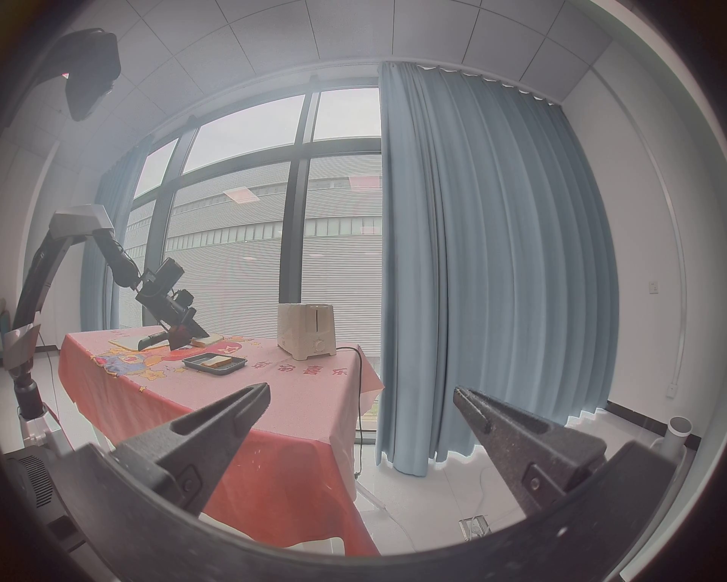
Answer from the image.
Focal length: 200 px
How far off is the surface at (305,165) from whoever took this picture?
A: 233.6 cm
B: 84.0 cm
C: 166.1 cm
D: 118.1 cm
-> D
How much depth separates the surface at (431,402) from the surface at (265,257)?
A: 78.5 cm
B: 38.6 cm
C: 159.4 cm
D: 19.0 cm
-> B
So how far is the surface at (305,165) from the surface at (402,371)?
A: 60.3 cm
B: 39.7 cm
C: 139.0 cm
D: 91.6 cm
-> C
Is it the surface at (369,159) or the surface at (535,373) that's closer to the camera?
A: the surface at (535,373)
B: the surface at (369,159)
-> A
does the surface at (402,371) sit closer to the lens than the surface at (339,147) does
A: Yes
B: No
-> A
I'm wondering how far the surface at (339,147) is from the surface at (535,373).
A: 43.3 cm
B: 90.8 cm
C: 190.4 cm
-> C
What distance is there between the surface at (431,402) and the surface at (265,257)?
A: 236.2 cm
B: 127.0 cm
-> B
